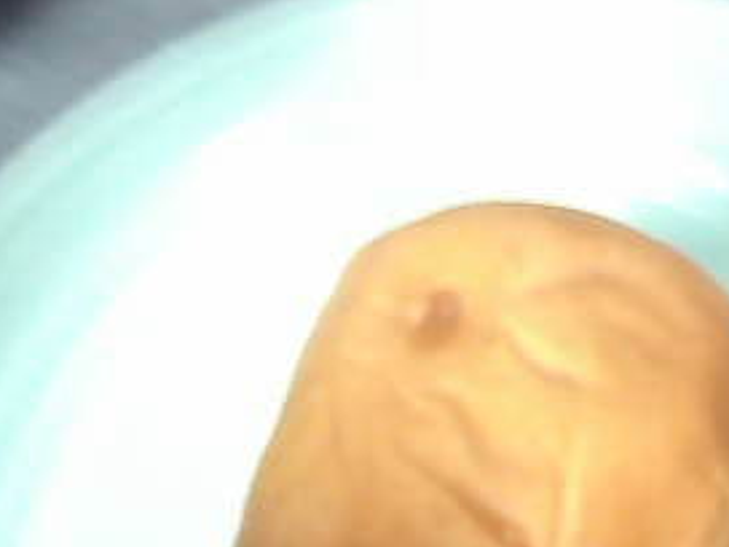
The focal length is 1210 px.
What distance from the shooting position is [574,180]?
0.641 ft

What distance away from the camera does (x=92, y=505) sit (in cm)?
20.8

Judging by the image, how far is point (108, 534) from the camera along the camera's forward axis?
0.206m

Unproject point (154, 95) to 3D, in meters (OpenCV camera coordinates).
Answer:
(-0.034, -0.029, 0.202)

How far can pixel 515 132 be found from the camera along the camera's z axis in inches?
7.79

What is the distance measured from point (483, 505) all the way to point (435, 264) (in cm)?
2.2

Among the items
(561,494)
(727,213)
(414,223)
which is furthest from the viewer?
(727,213)

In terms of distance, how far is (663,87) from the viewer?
18.5cm

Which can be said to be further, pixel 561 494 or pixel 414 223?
pixel 414 223

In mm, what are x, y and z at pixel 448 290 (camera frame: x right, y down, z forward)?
(7, 1, 97)

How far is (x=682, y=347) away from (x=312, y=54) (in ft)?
0.384

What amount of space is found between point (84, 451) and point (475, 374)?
5.21 inches

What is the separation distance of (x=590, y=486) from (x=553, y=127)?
0.117m

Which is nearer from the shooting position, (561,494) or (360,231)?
(561,494)

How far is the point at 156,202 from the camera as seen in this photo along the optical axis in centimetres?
20.9

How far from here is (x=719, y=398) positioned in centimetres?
9.3

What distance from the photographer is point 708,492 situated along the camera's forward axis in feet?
0.290

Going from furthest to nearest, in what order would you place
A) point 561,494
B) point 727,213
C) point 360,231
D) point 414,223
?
point 360,231, point 727,213, point 414,223, point 561,494

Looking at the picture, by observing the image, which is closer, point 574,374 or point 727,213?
point 574,374

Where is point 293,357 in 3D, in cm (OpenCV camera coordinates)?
(-1.2, 1.4, 20.6)

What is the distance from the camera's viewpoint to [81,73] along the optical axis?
0.246 meters

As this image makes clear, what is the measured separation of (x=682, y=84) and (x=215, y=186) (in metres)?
0.079
